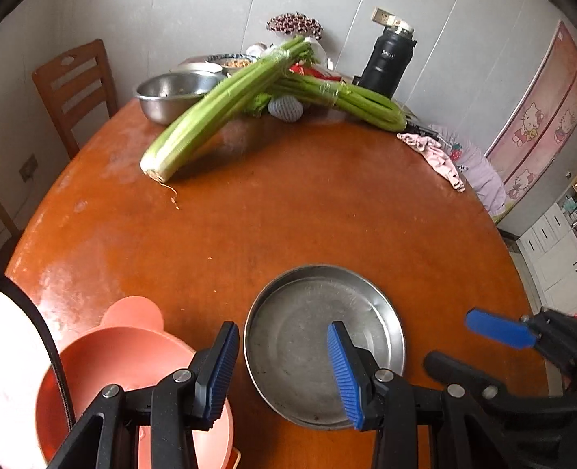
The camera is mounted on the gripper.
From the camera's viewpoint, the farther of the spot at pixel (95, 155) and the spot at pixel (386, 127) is the spot at pixel (386, 127).
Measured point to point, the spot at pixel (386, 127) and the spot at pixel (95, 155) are 58.6 cm apart.
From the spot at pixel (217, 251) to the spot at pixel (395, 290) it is 18.8 cm.
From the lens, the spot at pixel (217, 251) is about 22.7 cm away.
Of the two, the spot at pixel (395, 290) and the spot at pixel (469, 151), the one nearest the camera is the spot at pixel (395, 290).
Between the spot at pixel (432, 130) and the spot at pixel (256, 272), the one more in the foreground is the spot at pixel (256, 272).
